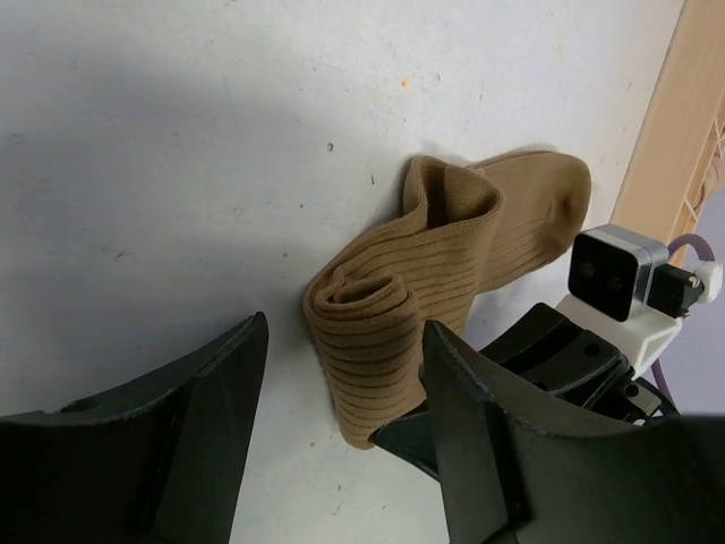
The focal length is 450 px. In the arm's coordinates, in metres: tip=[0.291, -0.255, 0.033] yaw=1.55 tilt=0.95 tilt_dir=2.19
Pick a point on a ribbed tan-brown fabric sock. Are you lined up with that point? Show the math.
Ribbed tan-brown fabric sock: at (484, 223)
Going straight down, the gripper lands at: (316, 315)
Gap right in the picture ≈ 0.075 m
Gap up in the picture ≈ 0.024 m
Picture right, in the arm's axes = (cos(yaw), sin(yaw)) = (cos(1.55), sin(1.55)) = (0.021, 1.000)
Picture up, in the arm's axes = (-sin(yaw), cos(yaw)) = (-1.000, 0.021)
Move = gap right × picture right + gap up × picture up = 0.075 × (0.021, 1.000) + 0.024 × (-1.000, 0.021) = (-0.022, 0.076) m
Target = tip + move = (0.291, -0.255) + (-0.022, 0.076) = (0.269, -0.179) m
Distance to move = √((-0.022)² + 0.076²) = 0.079 m
Lined up (within 0.02 m)? 0.079 ≥ 0.02, so no
